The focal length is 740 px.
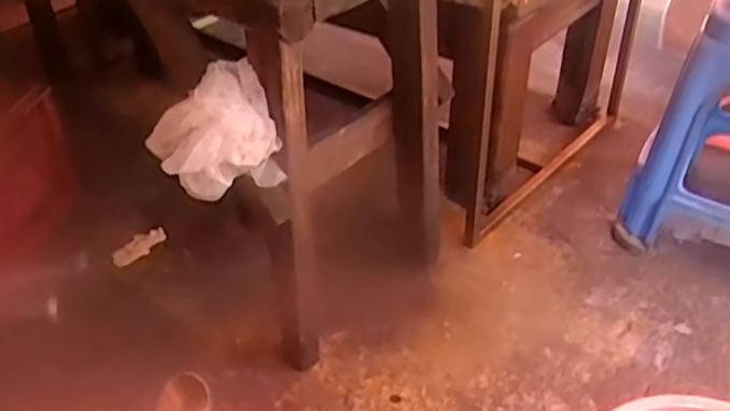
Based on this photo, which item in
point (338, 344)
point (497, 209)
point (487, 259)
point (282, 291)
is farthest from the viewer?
point (497, 209)

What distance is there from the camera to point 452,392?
41.93 inches

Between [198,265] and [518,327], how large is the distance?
56.2 centimetres

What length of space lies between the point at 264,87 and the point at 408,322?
487 mm

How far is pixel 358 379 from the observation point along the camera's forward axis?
3.575ft

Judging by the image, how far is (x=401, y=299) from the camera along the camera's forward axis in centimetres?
121.0

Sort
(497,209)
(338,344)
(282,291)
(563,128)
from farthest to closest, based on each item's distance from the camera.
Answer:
(563,128), (497,209), (338,344), (282,291)

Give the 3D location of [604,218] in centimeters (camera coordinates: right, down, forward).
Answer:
(46.3, 2.6, 142.3)

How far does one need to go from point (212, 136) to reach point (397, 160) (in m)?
0.447

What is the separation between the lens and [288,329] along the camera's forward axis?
108.0cm

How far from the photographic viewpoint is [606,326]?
117.6 centimetres

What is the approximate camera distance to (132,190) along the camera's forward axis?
153.5 centimetres

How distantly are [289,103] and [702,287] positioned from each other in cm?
78.4

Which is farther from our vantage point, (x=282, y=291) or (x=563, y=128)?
(x=563, y=128)

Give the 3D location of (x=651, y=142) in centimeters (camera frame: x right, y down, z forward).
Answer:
(50.7, -11.1, 130.1)

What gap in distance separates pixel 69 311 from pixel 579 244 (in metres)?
0.878

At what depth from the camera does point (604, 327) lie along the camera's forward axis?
1175mm

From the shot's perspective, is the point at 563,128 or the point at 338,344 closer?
the point at 338,344

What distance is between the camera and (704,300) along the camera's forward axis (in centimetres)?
119.8

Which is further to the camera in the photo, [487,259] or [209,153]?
[487,259]

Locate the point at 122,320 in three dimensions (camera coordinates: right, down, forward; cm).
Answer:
(-38.5, 18.2, 116.8)

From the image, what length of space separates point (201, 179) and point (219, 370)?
1.285 ft

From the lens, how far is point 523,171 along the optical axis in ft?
5.135
